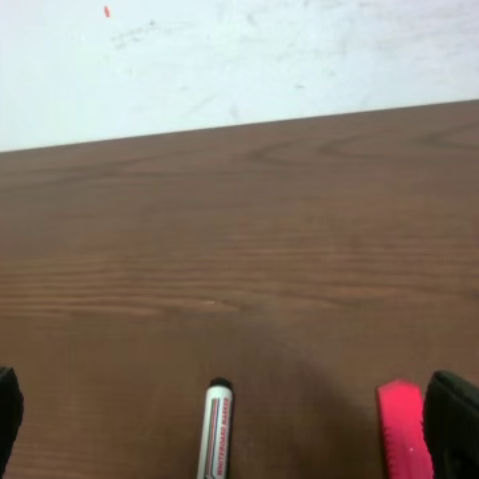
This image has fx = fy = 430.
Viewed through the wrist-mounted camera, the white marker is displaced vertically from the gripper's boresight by 13 centimetres down.
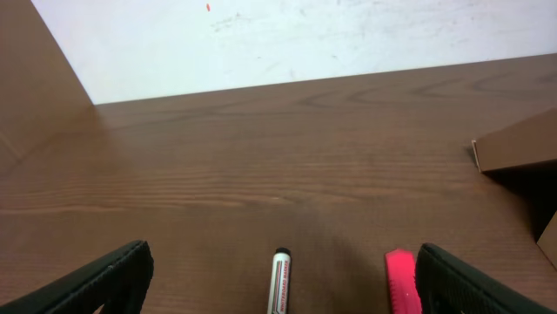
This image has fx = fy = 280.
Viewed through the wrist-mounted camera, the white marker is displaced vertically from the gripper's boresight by 12 centimetres down.
